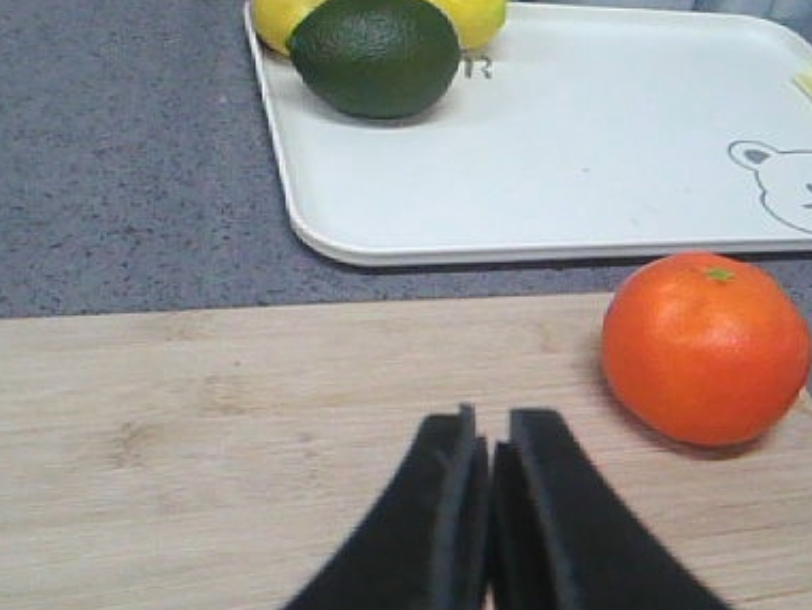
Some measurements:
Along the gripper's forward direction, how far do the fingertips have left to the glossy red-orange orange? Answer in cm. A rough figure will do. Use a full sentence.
The axial distance from the jaws to the glossy red-orange orange is 21 centimetres.

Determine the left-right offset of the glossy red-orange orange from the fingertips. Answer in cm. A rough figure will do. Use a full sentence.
The off-center distance of the glossy red-orange orange from the gripper centerline is 7 centimetres right.

